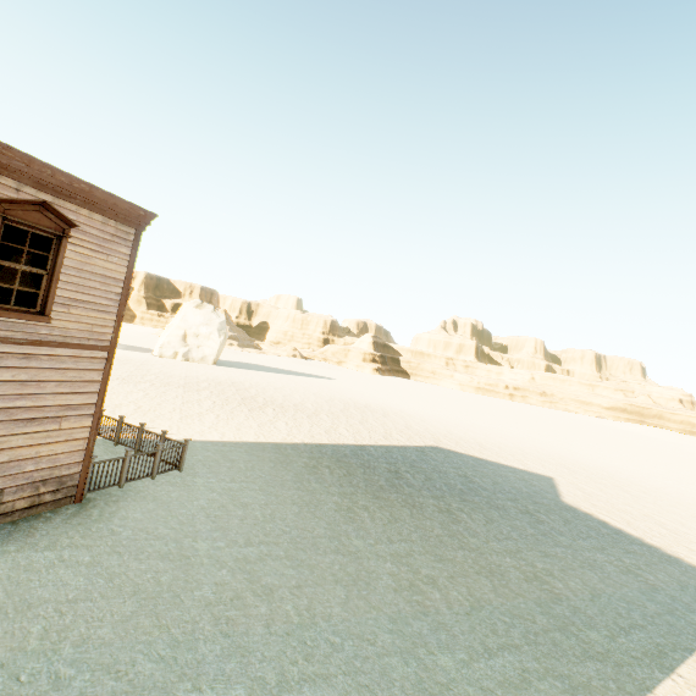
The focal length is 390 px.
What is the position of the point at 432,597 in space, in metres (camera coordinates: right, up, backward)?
(1.78, -5.19, -8.31)

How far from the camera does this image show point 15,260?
32.7ft

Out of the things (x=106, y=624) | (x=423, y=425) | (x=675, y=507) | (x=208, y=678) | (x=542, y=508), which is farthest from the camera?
(x=423, y=425)

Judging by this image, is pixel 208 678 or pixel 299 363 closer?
pixel 208 678

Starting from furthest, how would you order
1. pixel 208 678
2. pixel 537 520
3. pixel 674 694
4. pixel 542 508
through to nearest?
pixel 542 508
pixel 537 520
pixel 674 694
pixel 208 678

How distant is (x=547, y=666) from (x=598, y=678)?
0.87 meters

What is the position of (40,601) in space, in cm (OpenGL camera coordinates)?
(-475, -392, -640)

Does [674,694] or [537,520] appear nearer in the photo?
[674,694]

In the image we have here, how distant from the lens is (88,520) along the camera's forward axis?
29.1ft

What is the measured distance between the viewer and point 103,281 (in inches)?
356

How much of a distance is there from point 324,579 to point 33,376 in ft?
23.7

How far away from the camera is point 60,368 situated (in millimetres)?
8594

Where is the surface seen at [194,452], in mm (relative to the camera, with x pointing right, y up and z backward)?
(-5544, -3787, -14591)

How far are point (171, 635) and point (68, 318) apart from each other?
642 centimetres

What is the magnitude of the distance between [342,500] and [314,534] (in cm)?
266

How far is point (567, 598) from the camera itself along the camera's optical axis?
9.21 m

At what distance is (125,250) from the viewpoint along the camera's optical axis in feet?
30.7

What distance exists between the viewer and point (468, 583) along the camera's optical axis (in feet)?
29.9

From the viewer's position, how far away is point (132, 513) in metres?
9.52

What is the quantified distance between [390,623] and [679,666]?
224 inches

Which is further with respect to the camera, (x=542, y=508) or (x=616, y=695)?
(x=542, y=508)

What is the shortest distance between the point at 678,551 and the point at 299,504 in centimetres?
1335

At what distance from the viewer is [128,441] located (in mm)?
14459
